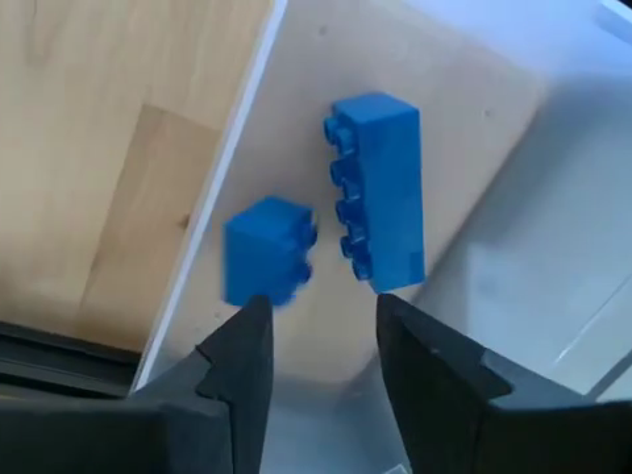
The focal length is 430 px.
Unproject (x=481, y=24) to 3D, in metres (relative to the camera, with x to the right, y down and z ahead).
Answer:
(0.058, -0.076, 0.157)

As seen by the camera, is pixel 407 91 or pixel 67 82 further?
pixel 407 91

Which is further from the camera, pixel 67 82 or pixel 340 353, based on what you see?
pixel 340 353

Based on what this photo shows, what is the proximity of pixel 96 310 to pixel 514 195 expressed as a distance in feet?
0.61

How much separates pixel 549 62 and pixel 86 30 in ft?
0.54

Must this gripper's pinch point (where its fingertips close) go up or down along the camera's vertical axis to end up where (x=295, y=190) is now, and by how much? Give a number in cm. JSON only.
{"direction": "up", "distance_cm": 3.9}

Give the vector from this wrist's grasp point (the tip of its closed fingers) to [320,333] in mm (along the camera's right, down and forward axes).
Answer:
(1, 28, 102)

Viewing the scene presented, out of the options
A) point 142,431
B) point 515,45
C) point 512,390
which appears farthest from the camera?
point 515,45

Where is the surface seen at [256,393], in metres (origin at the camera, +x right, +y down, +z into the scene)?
(-0.012, 0.031, 0.084)

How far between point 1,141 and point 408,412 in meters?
0.15

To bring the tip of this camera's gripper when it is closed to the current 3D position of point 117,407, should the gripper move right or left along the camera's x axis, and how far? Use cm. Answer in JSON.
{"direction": "left", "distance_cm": 1.7}

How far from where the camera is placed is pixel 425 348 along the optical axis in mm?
76

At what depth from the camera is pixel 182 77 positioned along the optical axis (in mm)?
144

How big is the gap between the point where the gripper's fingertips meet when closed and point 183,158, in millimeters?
86

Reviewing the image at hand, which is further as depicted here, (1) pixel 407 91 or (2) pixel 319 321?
(2) pixel 319 321

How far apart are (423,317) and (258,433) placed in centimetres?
4.2

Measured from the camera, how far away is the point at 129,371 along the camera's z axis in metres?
0.19

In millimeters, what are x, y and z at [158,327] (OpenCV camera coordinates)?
(-70, 40, 183)

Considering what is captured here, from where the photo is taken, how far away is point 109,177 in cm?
15.4

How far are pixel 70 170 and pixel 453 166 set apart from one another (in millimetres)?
150

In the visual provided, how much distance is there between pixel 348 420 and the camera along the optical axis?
21.8 centimetres

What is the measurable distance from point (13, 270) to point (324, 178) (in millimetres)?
132

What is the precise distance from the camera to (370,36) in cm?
15.1

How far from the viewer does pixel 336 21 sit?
146 mm

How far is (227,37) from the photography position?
0.464ft

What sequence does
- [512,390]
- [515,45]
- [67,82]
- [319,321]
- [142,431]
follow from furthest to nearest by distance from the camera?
1. [319,321]
2. [515,45]
3. [67,82]
4. [512,390]
5. [142,431]

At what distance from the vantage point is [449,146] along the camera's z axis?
0.18 metres
